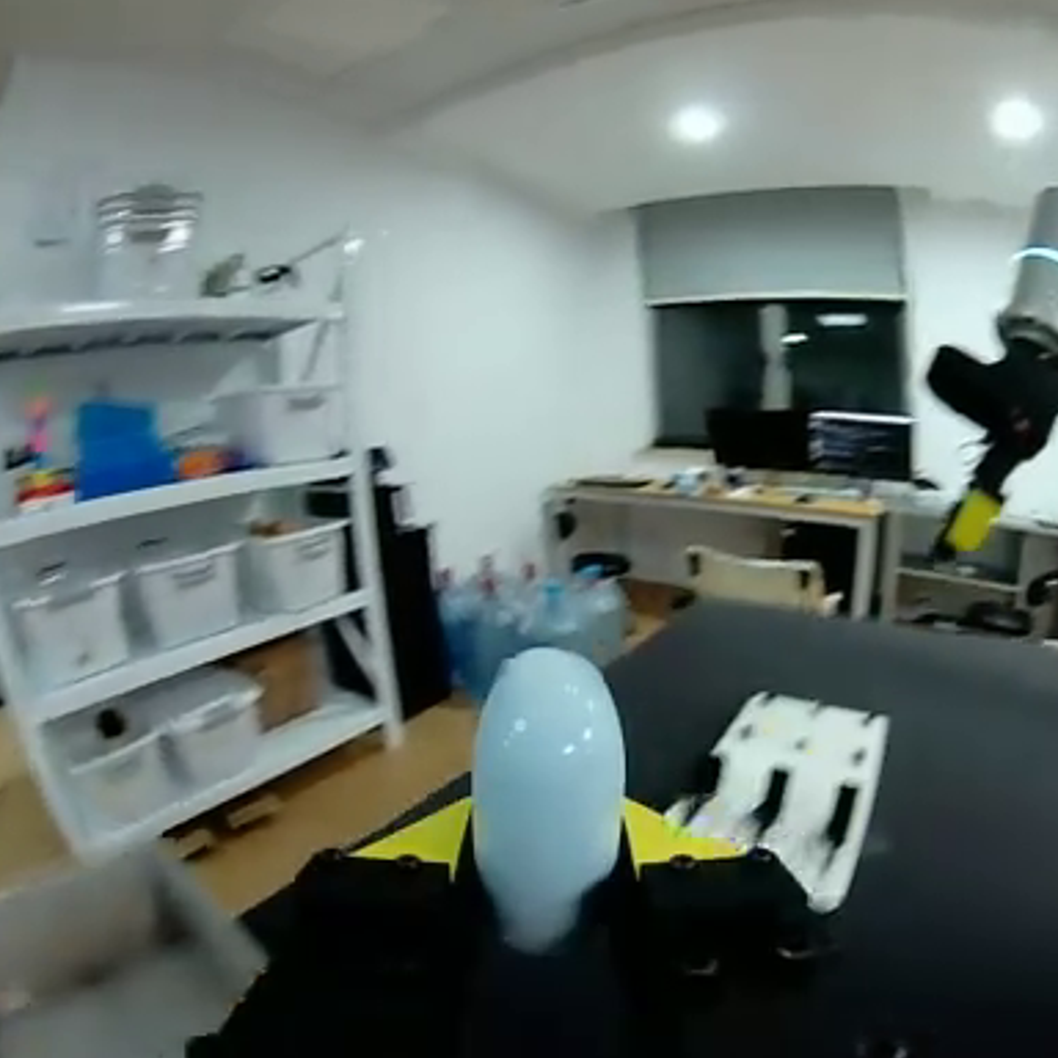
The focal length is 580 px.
If you covered the left half of this photo with your hand, would most of the board at pixel (805, 764) still be visible?
Answer: Yes
Would a small pan to the left move the board at pixel (805, 764) closer to the edge of the picture?
Answer: Yes
